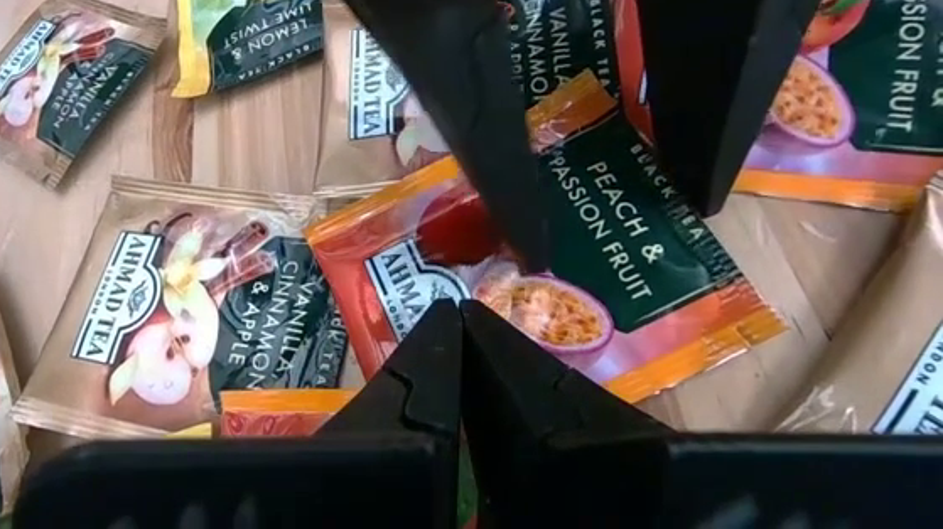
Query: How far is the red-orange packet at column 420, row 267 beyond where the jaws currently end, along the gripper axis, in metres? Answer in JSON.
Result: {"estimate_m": 0.014}
